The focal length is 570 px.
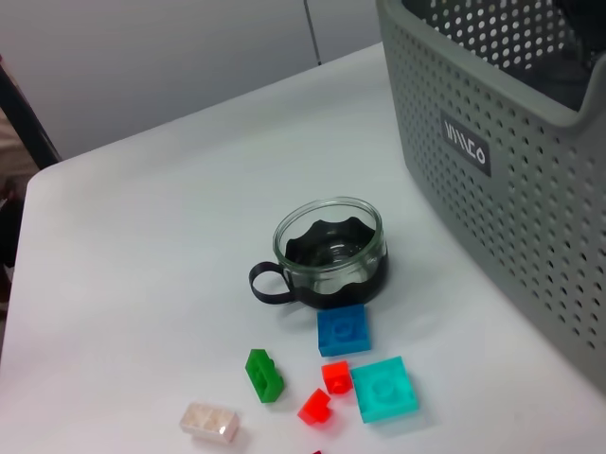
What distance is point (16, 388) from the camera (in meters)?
0.415

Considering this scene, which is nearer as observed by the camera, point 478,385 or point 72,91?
point 478,385

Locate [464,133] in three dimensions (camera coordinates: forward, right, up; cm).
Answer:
(32.1, 8.7, 5.4)

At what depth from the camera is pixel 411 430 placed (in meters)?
0.313

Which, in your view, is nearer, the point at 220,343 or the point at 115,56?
the point at 220,343

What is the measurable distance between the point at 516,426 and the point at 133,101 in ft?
2.169

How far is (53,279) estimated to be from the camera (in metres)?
0.505

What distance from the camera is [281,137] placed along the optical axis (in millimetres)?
593

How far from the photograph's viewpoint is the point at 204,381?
1.229ft

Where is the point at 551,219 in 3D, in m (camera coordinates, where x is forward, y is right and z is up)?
(0.270, 0.113, 0.005)

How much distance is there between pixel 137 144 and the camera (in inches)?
26.36

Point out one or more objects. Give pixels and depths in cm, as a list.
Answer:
- teacup (329, 252): 42.3 cm

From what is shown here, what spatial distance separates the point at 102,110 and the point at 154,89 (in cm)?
7.7

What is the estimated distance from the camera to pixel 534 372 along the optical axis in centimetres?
32.0

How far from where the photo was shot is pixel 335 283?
1.207 ft

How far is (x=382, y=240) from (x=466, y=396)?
0.109 m

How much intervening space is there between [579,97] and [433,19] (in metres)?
0.128

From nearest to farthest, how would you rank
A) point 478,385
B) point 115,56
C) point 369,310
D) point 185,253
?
1. point 478,385
2. point 369,310
3. point 185,253
4. point 115,56
